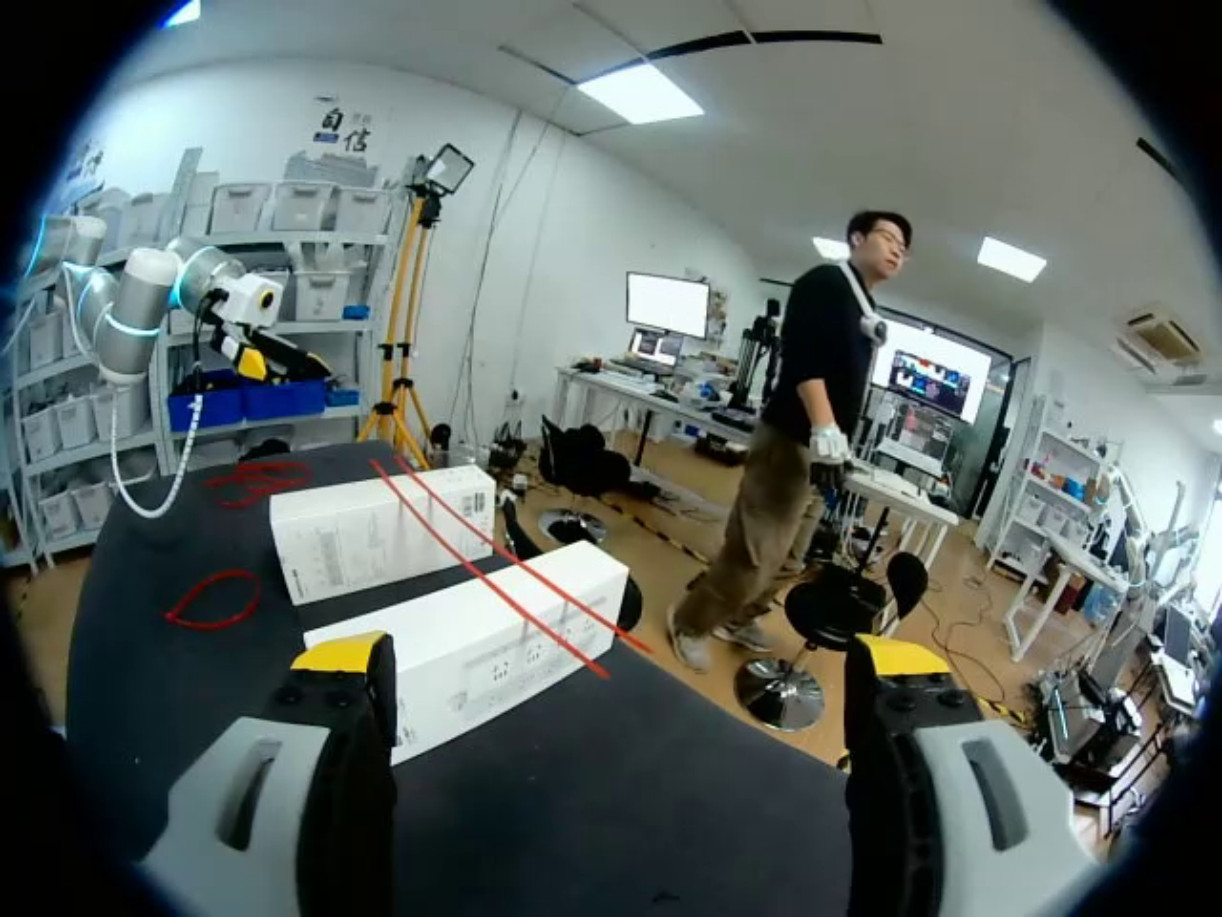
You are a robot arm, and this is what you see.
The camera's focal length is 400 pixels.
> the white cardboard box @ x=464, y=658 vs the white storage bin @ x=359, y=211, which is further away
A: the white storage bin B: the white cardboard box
A
